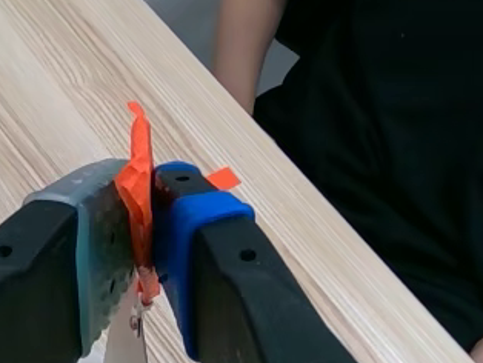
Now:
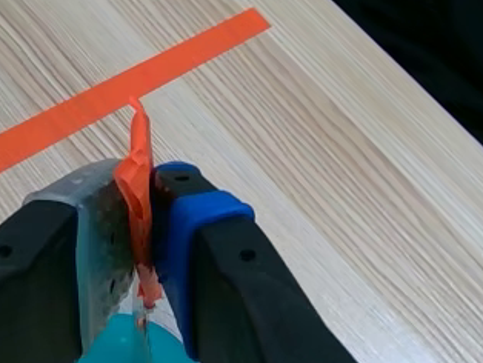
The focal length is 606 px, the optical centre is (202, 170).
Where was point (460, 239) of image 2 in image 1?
[380, 362]
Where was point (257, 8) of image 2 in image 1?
[231, 167]
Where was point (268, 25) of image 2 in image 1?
[238, 181]
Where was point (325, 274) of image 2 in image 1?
out of view
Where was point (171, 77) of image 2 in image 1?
hidden
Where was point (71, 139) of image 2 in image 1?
hidden
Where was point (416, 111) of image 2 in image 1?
[352, 255]
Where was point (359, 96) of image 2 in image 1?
[306, 241]
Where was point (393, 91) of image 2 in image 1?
[334, 238]
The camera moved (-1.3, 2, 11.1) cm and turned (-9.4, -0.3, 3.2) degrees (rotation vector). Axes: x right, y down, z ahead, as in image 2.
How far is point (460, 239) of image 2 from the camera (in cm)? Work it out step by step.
In image 1: (380, 362)
Lens distortion: small
With the camera's turn undone = (380, 362) rotated by (9.4, 0.3, -3.2) degrees = (384, 248)
Shift in x = 384 - 460 = -76 px
Pixels from centre = 384 - 202 = 182 px
Depth = (focal length * move right - pixels from centre * move ahead) / shift = (606 * (-1.3) - 182 * 11.1) / (-76) = (-787.8 - 2020.2) / (-76) = -2808 / (-76) = 36.9 cm
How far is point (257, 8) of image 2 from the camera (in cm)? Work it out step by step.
In image 1: (231, 167)
Lens distortion: small
With the camera's turn undone = (231, 167) rotated by (9.4, 0.3, -3.2) degrees = (232, 65)
Shift in y = 65 - 8 = 57 px
Pixels from centre = 65 - 170 = -105 px
Depth = (focal length * move down - pixels from centre * move ahead) / shift = (606 * 2 - (-105) * 11.1) / 57 = (1212 - (-1165.5)) / 57 = 2377.5 / 57 = 41.7 cm
